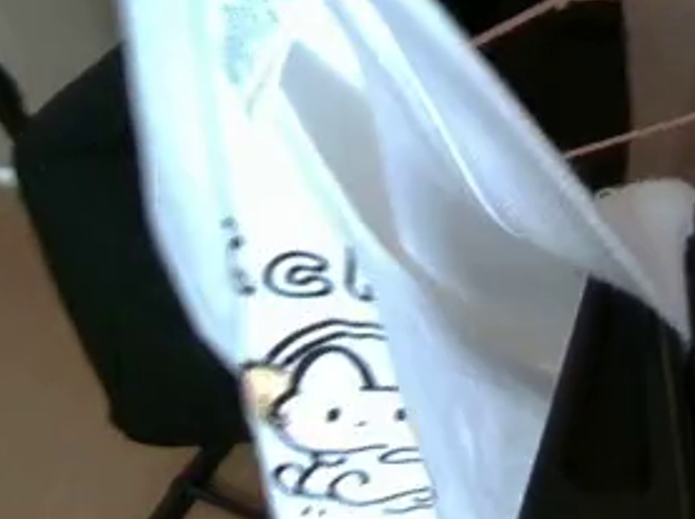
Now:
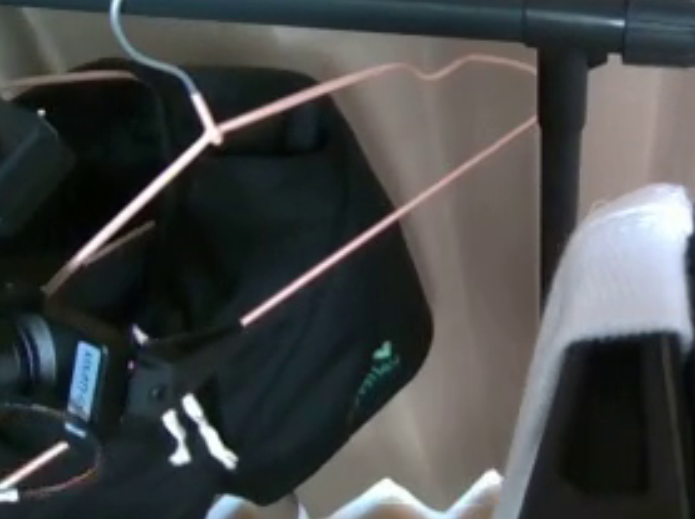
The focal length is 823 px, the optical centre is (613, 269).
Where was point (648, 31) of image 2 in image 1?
out of view
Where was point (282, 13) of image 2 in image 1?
out of view
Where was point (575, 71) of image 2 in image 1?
out of view
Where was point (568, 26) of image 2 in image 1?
out of view
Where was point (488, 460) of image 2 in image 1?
hidden
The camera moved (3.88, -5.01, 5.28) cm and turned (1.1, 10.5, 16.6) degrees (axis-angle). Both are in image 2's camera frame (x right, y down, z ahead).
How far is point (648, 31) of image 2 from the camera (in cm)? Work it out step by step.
Same point in image 1: out of view, so can't triangulate
Depth ~ 33.1 cm
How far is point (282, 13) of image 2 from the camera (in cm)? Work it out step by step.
Same point in image 1: out of view, so can't triangulate
Depth ~ 33.3 cm
